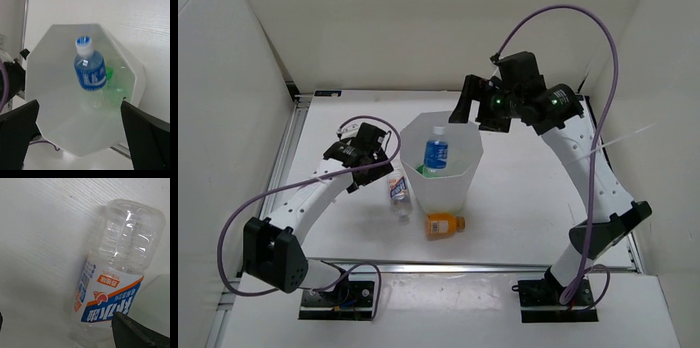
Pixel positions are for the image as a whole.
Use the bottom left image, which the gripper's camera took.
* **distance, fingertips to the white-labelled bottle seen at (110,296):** 92mm
